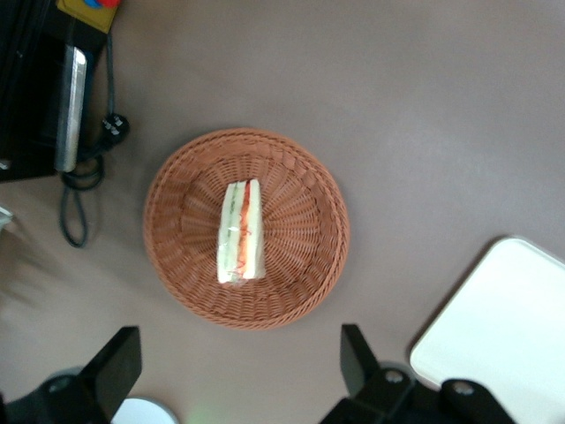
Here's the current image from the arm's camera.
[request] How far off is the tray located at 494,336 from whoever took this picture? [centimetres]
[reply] That's 53.7 centimetres.
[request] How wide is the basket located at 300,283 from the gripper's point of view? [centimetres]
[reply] My estimate is 29.1 centimetres.
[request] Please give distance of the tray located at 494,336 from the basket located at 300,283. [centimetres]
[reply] ~31.9 centimetres
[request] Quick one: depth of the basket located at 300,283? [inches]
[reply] Maybe 20.7 inches.
